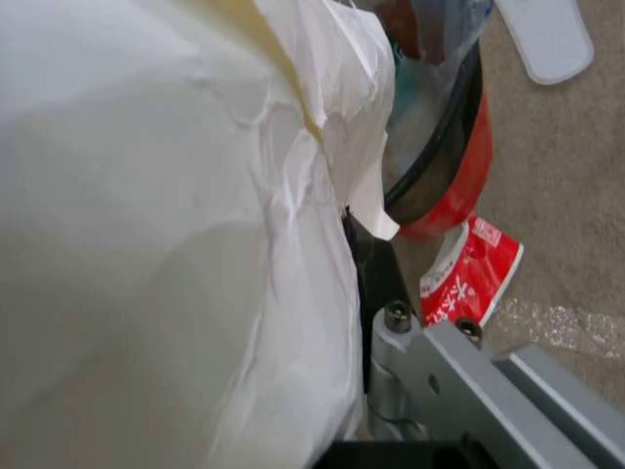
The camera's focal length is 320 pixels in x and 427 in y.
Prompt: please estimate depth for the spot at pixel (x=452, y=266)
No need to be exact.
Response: About 489 millimetres.

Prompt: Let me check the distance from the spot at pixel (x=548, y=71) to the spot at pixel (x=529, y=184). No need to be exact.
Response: About 149 millimetres.

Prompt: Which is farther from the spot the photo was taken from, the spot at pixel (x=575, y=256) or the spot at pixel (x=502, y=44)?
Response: The spot at pixel (x=502, y=44).

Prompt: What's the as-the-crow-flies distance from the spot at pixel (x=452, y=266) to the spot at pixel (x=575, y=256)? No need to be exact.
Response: About 158 millimetres.

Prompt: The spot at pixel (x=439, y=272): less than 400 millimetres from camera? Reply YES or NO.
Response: NO.

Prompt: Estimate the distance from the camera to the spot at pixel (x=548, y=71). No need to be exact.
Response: About 510 millimetres.

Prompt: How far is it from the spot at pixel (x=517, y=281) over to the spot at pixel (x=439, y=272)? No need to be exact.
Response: About 107 millimetres.

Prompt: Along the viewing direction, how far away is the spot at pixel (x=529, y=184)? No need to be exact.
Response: About 487 millimetres.

